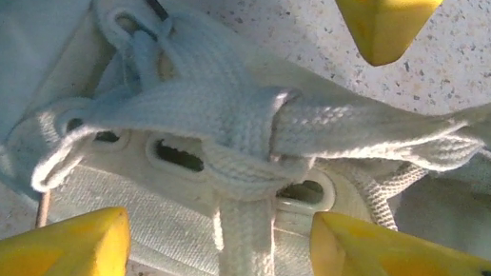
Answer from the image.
tool tip to the sneaker located at column 16, row 58 along axis:
4.3 cm
in-plane offset from the gripper axis to the sneaker located at column 16, row 58:
6.7 cm to the left and 2.9 cm up
horizontal and vertical fingertip correction for the knot located at column 244, row 129:
0.5 cm to the right and 2.8 cm up
